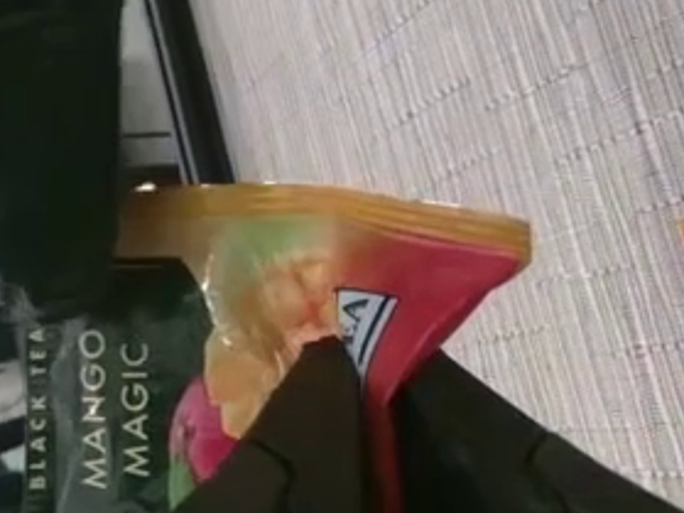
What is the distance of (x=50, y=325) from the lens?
4.26 inches

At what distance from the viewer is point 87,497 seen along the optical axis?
4.29 inches

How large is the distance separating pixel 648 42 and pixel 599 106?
0.02 meters

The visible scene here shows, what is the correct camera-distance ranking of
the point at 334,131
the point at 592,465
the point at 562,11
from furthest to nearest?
the point at 334,131 → the point at 562,11 → the point at 592,465

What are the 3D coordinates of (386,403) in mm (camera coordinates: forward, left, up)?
(91, -5, -16)

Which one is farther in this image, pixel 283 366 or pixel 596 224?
pixel 596 224

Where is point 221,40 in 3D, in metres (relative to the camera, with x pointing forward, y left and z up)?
(0.382, 0.059, 0.106)

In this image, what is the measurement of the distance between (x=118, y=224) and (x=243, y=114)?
27.7cm

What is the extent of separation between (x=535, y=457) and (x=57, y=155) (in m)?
0.07

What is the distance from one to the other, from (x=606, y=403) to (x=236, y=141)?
0.737 ft

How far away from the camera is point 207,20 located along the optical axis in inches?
15.41

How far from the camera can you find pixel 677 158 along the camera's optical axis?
0.20 meters

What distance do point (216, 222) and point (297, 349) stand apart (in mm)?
20

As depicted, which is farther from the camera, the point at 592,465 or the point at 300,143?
the point at 300,143

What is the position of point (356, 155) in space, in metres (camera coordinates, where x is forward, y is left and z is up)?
(0.305, -0.005, 0.039)

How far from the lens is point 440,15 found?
25.5 centimetres

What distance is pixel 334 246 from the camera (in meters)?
0.10

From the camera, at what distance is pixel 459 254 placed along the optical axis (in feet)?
0.32

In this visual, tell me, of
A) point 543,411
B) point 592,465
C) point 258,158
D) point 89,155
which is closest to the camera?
point 592,465

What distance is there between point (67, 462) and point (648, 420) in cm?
16.0

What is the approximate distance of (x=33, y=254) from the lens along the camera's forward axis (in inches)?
3.87

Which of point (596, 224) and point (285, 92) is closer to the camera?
point (596, 224)

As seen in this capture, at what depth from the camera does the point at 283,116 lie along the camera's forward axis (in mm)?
344
